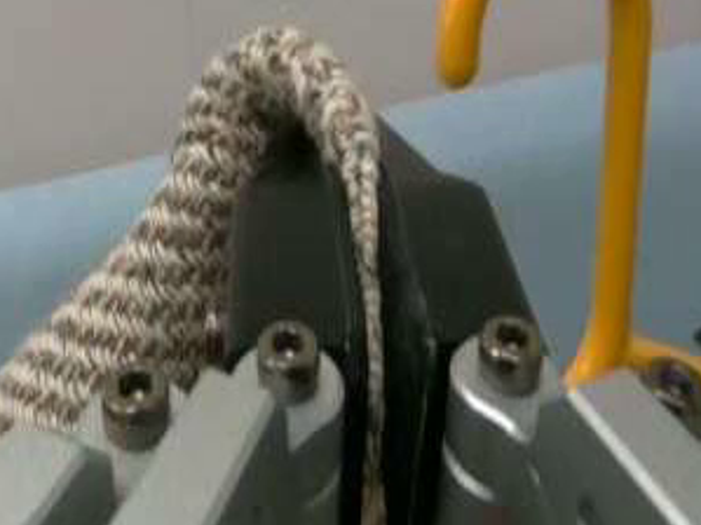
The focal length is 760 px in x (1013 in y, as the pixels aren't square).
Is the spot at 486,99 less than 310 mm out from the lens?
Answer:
no
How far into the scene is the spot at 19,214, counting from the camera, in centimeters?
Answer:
about 55.6 cm
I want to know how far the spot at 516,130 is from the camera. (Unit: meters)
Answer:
about 0.640 m
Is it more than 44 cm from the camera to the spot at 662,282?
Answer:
yes
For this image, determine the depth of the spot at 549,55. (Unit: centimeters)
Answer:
about 76.5 cm
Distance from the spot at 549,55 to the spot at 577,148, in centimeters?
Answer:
about 15.0 cm
